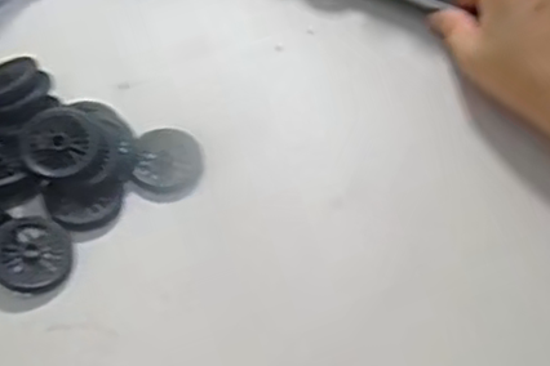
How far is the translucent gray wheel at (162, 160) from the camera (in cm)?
42.3
